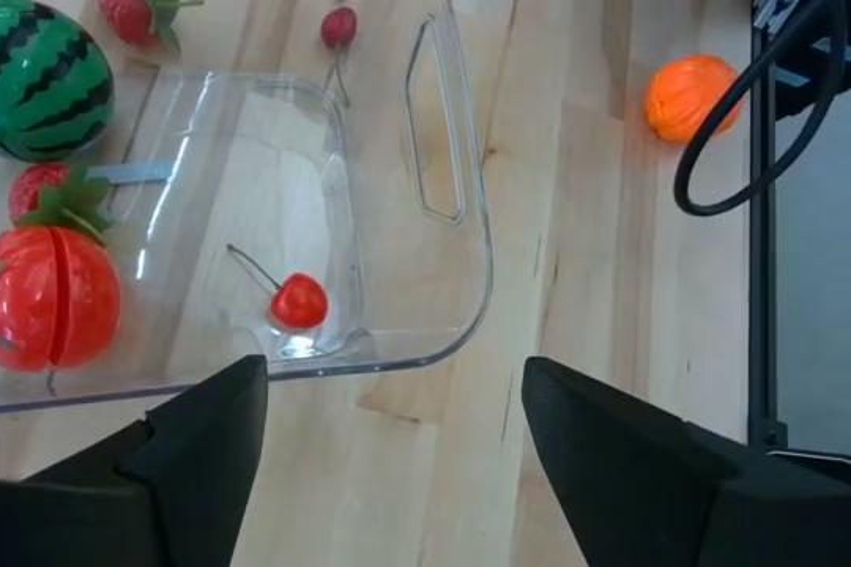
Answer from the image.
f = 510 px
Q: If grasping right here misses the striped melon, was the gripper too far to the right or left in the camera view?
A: right
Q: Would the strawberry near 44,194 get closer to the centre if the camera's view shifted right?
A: no
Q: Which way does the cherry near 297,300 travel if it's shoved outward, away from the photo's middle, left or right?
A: left
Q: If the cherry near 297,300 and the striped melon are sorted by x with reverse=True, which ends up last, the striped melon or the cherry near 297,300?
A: the striped melon
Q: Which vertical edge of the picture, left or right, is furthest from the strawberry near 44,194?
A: right
